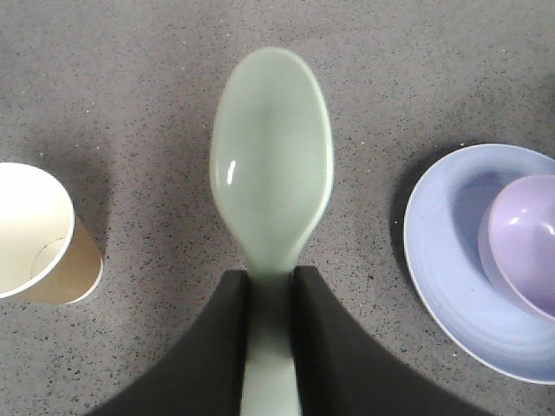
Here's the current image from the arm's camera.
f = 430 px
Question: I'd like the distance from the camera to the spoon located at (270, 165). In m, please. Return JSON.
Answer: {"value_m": 0.126}

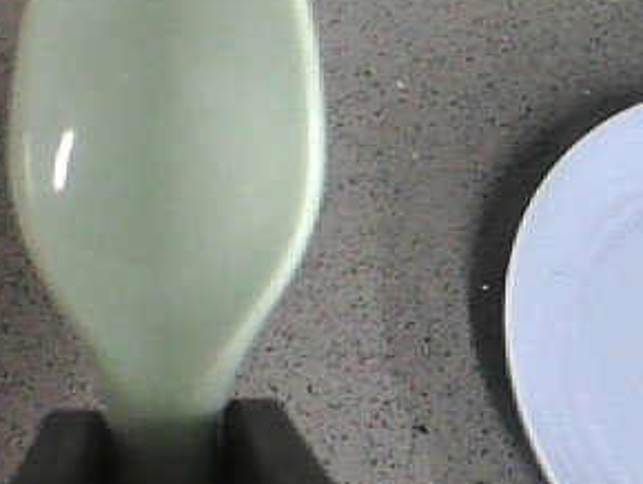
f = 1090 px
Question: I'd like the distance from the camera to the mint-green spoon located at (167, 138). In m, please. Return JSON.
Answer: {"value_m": 0.124}

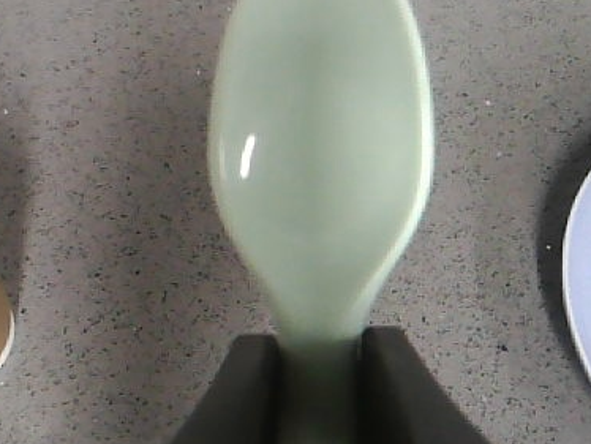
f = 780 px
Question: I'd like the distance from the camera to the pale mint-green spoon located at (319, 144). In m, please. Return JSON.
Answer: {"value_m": 0.121}

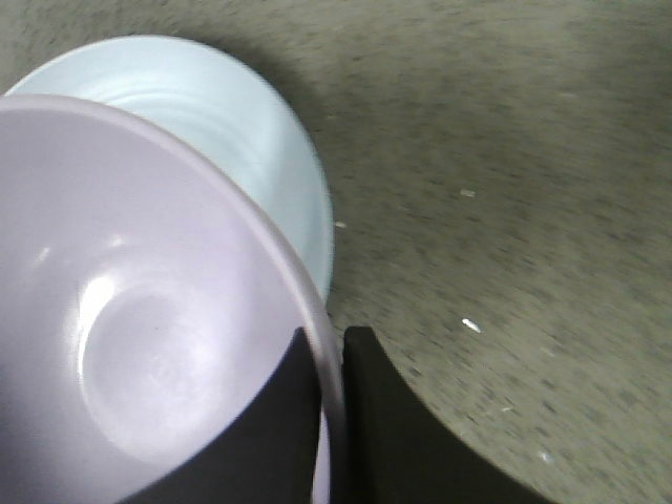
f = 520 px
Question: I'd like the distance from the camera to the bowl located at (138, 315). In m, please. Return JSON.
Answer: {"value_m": 0.153}

